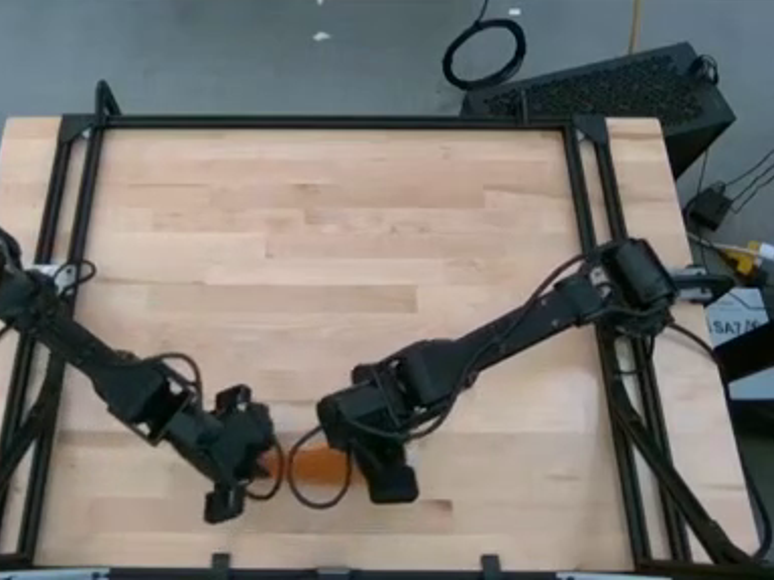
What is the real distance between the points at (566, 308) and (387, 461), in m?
0.315
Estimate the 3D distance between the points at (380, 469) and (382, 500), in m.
0.035
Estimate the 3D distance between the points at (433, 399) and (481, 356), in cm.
6.9
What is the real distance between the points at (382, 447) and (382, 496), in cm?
6.4
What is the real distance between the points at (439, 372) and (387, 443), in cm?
17.4
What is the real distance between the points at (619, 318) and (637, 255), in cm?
7.1
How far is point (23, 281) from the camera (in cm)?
65.9
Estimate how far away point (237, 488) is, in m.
0.798
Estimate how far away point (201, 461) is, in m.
0.712
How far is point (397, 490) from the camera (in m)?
0.782
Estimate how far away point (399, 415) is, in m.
0.724
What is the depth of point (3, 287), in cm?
65.4
